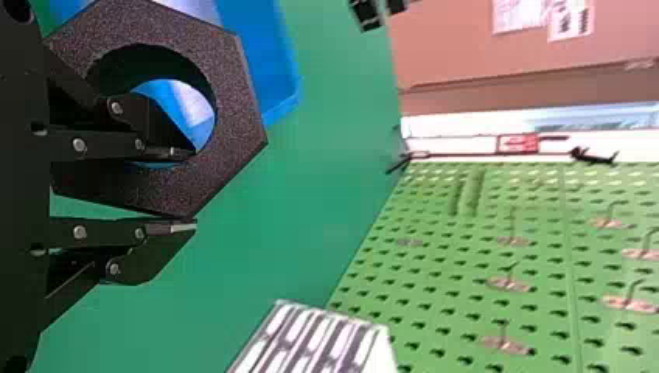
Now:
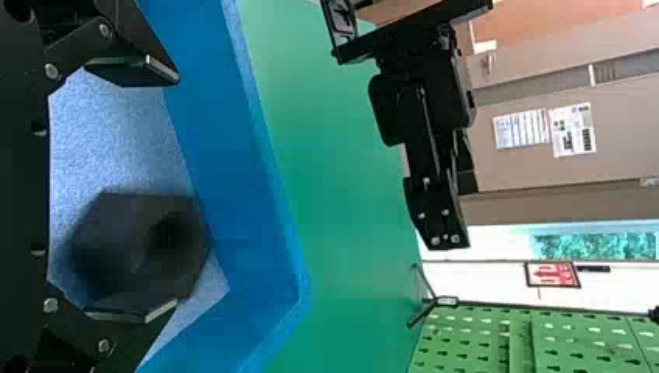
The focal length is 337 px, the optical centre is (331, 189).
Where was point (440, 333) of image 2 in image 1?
[414, 181]
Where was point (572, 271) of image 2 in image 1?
[536, 140]
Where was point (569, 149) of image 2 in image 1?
[565, 32]
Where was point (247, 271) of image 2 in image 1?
[260, 78]
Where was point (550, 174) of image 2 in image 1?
[542, 59]
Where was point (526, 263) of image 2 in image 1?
[499, 136]
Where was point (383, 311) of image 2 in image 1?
[364, 154]
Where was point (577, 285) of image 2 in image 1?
[536, 150]
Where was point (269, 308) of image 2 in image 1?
[275, 97]
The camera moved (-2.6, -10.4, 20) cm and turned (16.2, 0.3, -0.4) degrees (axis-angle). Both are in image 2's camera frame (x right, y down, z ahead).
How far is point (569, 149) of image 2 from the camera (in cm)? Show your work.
Same point in image 1: (565, 32)
Lens distortion: small
Without the rotation = (565, 32) rotated by (-16.2, -0.3, 0.4) degrees = (544, 139)
Shift in x = 544 - 569 = -25 px
Pixels from centre = 544 - 331 = 213 px
Depth = (focal length * move right - pixels from centre * move ahead) / shift = (337 * (-2.6) - 213 * 20) / (-25) = (-876.2 - 4260) / (-25) = -5136.2 / (-25) = 205.4 cm
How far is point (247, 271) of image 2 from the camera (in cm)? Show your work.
Same point in image 1: (260, 78)
Lens distortion: small
Without the rotation = (260, 78) rotated by (-16.2, -0.3, 0.4) degrees = (262, 177)
Shift in y = 177 - 271 = -94 px
Pixels from centre = 177 - 189 = -12 px
Depth = (focal length * move down - pixels from centre * move ahead) / shift = (337 * (-10.4) - (-12) * 20) / (-94) = (-3504.8 - (-240)) / (-94) = -3264.8 / (-94) = 34.7 cm
